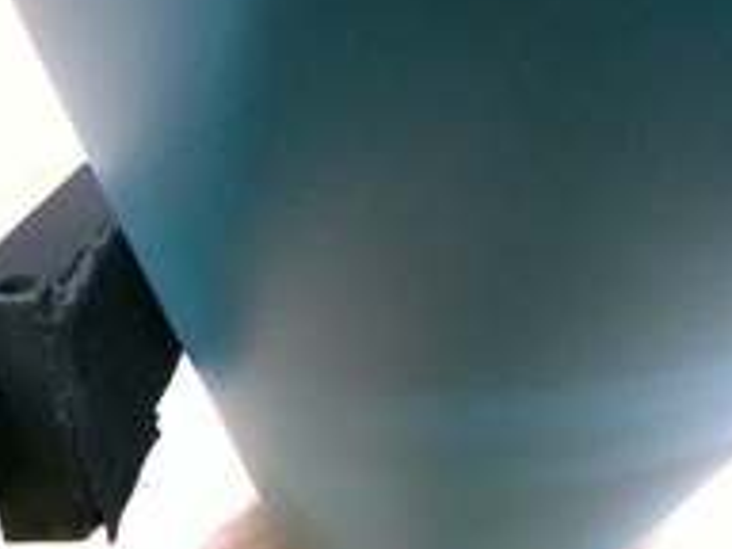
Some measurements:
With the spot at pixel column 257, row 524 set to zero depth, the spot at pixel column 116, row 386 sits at -37 millimetres.
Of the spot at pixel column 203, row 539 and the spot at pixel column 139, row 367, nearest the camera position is the spot at pixel column 139, row 367.
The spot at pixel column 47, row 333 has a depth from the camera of 73 millimetres.
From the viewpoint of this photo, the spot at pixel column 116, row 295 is 82 millimetres away.
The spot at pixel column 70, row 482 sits 79 millimetres from the camera.
